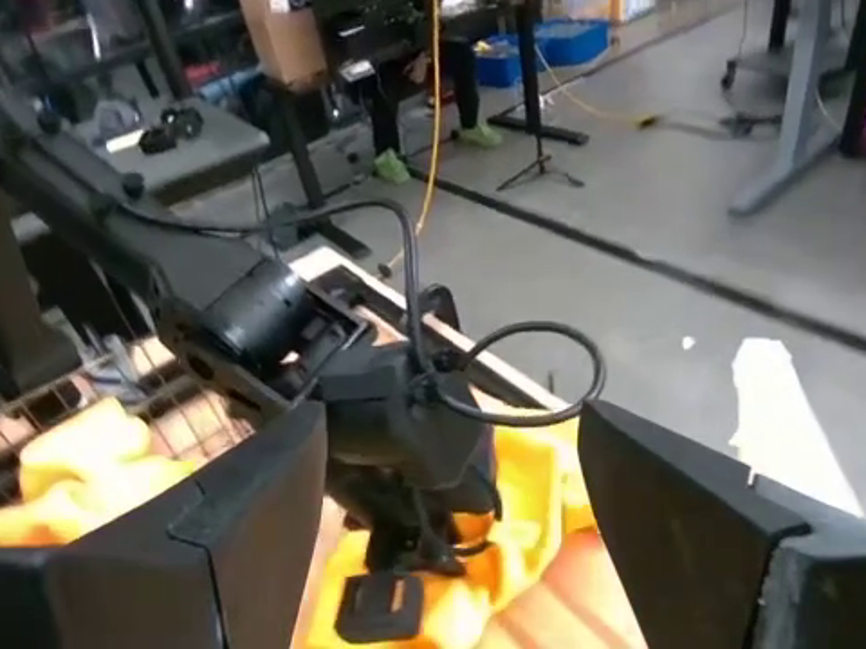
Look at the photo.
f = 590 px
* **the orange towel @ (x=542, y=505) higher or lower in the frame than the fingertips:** lower
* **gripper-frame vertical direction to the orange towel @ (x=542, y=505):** down
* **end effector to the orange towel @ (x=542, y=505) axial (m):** 0.264
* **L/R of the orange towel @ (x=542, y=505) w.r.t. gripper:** right
